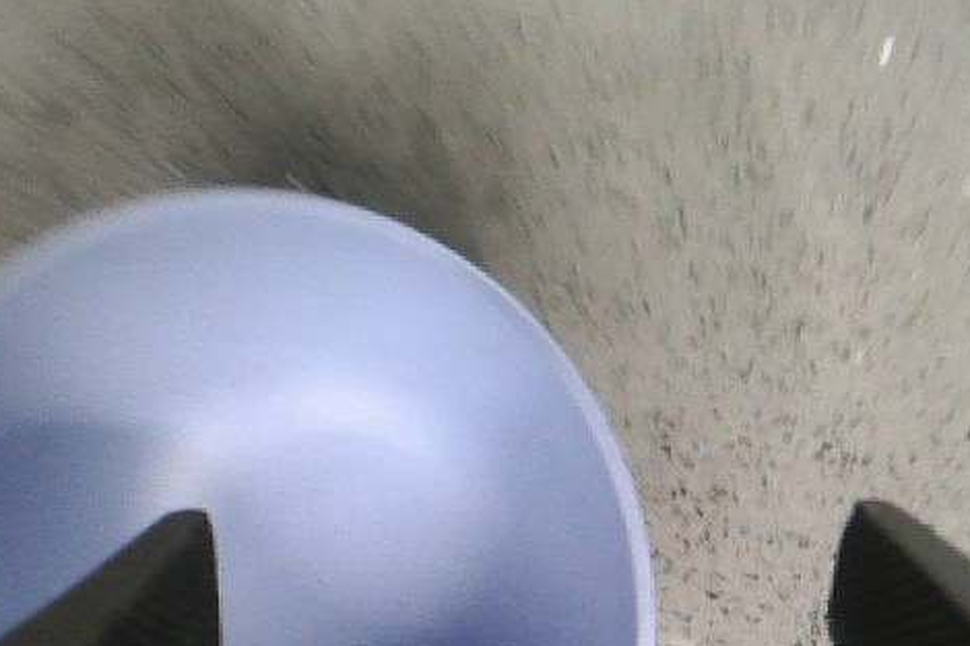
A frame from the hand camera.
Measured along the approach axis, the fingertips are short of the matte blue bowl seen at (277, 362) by 12.4 cm.
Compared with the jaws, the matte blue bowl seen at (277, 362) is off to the left.
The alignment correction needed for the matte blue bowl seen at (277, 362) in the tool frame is 6.2 cm to the left and 2.7 cm down.
